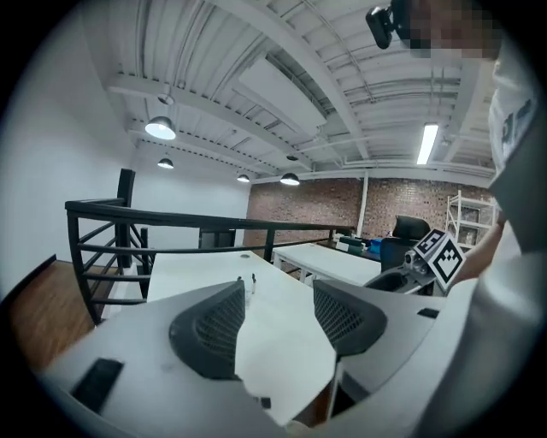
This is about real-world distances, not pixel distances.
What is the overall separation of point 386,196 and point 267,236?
11.376ft

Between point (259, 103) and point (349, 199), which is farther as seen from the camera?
point (349, 199)

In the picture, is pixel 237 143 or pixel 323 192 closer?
pixel 237 143

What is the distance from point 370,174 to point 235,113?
12.085 ft

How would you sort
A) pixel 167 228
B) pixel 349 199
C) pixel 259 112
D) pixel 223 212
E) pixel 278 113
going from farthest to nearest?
1. pixel 223 212
2. pixel 167 228
3. pixel 349 199
4. pixel 259 112
5. pixel 278 113

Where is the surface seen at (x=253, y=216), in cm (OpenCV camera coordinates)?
(-115.5, 4.3, 652.4)

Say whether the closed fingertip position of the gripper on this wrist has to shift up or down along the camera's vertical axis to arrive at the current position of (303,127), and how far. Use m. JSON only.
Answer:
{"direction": "up", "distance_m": 1.664}

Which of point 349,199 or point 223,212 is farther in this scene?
point 223,212

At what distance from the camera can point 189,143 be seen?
3.165 m

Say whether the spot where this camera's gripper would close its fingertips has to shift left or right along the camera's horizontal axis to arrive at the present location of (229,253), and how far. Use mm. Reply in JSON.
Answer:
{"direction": "left", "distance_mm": 313}

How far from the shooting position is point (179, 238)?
4.411 metres

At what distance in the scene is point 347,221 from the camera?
3.504 metres

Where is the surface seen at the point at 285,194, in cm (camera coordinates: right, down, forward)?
(40.2, -84.1, 522.7)

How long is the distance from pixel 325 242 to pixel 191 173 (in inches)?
215.83

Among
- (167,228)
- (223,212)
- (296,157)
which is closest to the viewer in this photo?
(296,157)

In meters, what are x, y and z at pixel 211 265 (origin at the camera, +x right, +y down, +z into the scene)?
(-0.328, 0.258, 0.594)

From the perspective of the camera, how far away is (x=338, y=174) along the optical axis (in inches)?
144.08

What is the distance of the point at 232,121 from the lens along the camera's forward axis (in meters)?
2.215

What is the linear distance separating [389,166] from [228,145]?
15.617ft

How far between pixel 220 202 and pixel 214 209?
0.422 meters

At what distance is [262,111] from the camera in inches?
85.48

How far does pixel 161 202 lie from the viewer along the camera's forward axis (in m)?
3.927

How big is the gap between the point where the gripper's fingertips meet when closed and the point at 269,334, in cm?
30.9

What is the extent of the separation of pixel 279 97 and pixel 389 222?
3635 millimetres

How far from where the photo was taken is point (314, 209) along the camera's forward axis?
4292mm

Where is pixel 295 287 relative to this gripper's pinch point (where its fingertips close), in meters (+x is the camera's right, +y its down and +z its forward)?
(0.078, 0.271, 0.418)

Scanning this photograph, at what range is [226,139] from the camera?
3396 mm
